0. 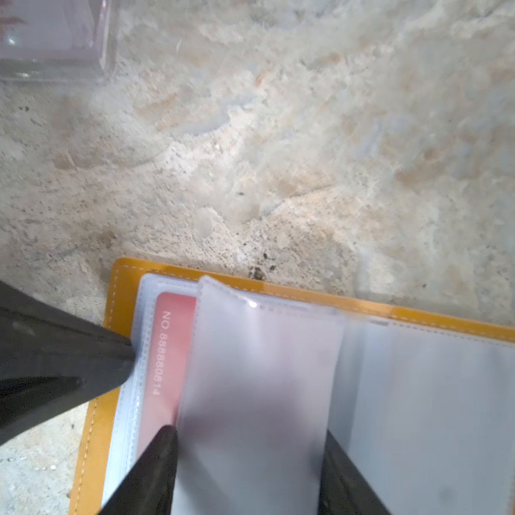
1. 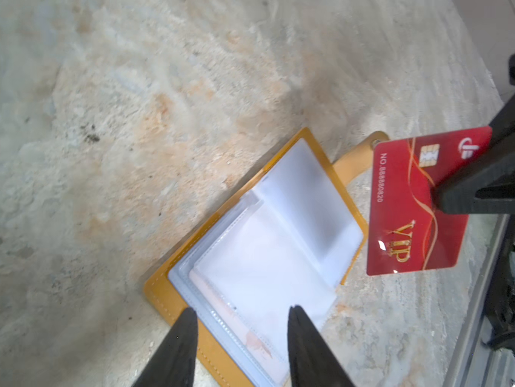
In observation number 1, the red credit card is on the right.
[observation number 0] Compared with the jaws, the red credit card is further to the left in the image.
